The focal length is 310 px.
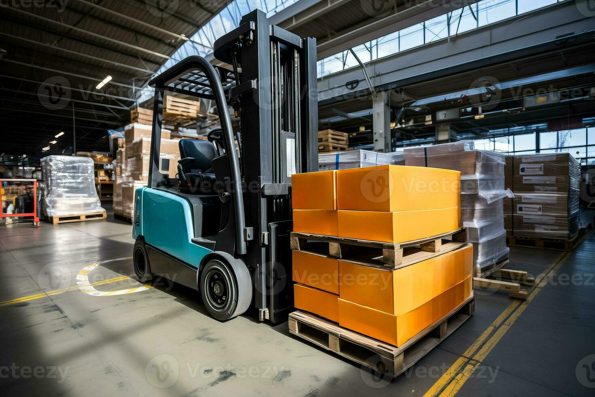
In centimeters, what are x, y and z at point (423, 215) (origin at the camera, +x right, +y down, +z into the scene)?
(93, 12, 228)

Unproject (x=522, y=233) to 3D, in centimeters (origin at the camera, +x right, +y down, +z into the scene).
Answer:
(454, 71, 624)

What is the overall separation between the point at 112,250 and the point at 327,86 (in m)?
9.23

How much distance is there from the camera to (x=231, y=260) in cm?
266

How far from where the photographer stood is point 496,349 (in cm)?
229

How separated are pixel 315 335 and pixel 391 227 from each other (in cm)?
114

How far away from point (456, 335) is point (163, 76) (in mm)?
3862

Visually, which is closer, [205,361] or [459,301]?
[205,361]

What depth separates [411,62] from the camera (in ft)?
30.7

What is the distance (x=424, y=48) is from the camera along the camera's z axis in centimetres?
905

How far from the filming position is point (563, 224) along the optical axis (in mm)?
5734

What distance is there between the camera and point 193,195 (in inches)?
137

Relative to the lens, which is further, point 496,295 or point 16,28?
point 16,28

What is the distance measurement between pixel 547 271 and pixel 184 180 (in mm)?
5075

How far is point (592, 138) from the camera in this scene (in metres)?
13.6

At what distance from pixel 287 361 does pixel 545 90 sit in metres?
13.6

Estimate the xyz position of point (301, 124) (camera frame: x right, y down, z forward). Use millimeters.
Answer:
(39, -749, 3137)

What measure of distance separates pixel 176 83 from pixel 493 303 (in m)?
4.36

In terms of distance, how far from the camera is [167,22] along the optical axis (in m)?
11.2

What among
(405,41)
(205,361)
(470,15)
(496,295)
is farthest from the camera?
(405,41)

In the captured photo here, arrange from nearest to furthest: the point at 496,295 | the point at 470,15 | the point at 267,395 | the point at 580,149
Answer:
the point at 267,395, the point at 496,295, the point at 470,15, the point at 580,149

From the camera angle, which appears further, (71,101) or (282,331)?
(71,101)

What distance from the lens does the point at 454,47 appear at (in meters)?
8.51
